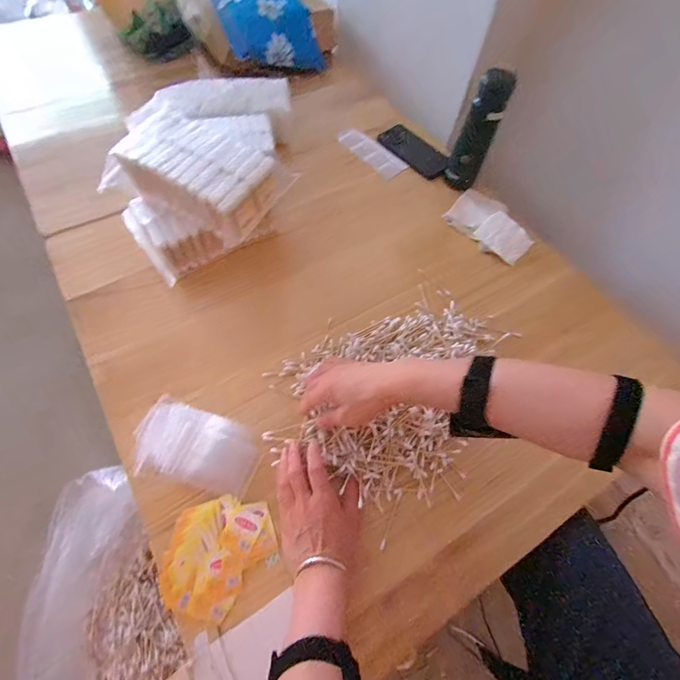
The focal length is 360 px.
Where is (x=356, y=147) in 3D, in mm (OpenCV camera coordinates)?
(32, -379, 715)

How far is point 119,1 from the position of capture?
0.748 meters

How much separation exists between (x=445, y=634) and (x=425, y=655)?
1.16 inches

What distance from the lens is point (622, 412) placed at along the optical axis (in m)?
0.277

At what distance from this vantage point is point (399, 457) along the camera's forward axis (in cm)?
46.0

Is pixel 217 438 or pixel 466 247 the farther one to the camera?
pixel 466 247

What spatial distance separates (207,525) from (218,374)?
25.4 cm

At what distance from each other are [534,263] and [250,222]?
457 mm

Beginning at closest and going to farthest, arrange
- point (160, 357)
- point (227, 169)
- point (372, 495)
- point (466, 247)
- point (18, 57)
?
point (372, 495) < point (227, 169) < point (160, 357) < point (466, 247) < point (18, 57)

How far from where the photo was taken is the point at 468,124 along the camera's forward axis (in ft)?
1.980

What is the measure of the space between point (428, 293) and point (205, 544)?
0.457 meters

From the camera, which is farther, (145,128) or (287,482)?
(145,128)

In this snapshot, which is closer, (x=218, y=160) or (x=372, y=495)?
(x=372, y=495)

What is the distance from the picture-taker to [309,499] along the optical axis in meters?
0.409

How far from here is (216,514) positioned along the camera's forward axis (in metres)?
0.434

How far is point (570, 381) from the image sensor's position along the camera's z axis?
0.294 m

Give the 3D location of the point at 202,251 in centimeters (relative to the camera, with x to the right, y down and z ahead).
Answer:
(-21.4, -13.7, 56.4)

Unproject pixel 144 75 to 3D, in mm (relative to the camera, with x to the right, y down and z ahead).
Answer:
(-451, -609, 838)

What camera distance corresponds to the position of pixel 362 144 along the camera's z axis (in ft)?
2.357

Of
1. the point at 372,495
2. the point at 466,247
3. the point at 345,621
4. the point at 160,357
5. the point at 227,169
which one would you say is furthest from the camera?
the point at 466,247

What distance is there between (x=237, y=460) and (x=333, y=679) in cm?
23.7

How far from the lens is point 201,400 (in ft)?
1.934

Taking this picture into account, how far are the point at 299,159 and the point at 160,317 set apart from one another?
401 millimetres
